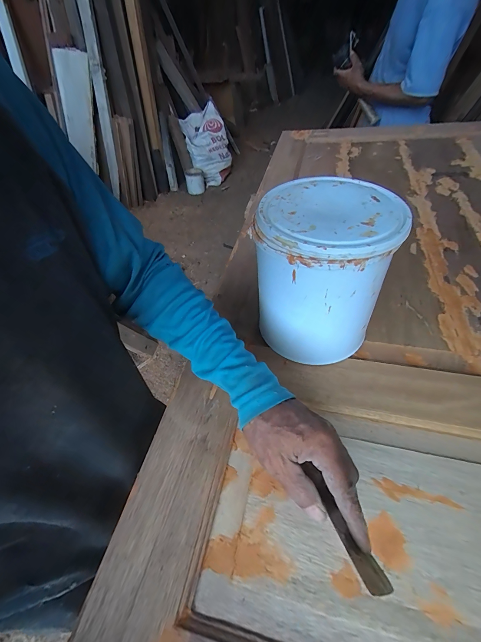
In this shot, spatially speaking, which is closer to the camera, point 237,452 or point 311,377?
point 237,452

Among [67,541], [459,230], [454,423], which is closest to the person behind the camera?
[67,541]

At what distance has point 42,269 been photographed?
0.216 m

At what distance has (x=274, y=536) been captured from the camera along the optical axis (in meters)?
0.304

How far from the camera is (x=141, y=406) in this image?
1.280 feet

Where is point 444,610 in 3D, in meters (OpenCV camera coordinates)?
(0.187, 0.266, 0.259)

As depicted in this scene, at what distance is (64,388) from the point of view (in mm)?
238

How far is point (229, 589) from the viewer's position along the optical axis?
28.7 centimetres

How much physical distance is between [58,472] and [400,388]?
419 mm

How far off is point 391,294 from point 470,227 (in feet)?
0.960

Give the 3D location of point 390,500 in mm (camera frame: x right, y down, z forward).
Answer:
(168, 201, 316)

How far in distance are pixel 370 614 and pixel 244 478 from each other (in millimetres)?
165

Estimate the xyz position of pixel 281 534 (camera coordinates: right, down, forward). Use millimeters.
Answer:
(44, 230, 305)

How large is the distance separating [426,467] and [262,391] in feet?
0.752

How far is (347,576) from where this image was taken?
0.913 feet

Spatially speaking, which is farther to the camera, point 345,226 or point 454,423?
point 454,423

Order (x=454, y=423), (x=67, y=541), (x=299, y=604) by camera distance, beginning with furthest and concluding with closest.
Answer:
(x=454, y=423) → (x=67, y=541) → (x=299, y=604)

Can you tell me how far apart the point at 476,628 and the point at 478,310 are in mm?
420

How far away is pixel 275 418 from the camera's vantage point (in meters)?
0.271

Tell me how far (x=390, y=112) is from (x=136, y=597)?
175.8 cm

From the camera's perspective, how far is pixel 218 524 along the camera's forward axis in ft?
1.060

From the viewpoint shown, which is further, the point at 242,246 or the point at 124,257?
the point at 242,246

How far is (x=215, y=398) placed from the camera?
409 mm
